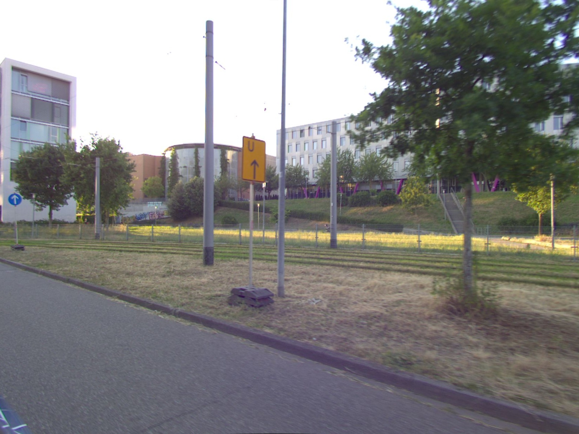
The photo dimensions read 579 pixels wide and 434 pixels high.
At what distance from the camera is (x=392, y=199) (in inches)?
2398

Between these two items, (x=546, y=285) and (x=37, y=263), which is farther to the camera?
(x=37, y=263)

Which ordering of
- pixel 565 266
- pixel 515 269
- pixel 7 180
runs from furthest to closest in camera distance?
pixel 7 180 > pixel 565 266 > pixel 515 269

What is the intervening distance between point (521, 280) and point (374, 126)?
17.4 ft

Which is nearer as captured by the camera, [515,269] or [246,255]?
[515,269]

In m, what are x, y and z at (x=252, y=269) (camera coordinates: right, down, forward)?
(-1.01, 1.38, 9.81)

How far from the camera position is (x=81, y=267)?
11.0 meters

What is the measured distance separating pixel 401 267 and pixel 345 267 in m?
1.58

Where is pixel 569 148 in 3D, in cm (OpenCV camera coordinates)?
(421, -100, 559)

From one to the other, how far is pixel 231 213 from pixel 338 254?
65426 millimetres

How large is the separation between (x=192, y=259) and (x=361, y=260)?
6.00m

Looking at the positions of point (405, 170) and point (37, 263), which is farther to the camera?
point (405, 170)

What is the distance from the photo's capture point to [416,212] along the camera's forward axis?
55.4m

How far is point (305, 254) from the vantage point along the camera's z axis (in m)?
15.2

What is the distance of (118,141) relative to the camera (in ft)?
137

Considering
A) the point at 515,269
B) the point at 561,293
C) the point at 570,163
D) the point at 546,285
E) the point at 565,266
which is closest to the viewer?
the point at 570,163

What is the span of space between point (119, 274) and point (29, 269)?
4.11 m

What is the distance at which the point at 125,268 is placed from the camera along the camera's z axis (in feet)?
35.2

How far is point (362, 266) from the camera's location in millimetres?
10555

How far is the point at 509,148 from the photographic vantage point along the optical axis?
213 inches

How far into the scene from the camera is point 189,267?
11.1 meters

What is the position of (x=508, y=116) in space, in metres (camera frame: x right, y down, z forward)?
(2.54, -1.14, 4.30)

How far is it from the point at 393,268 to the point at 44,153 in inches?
1853
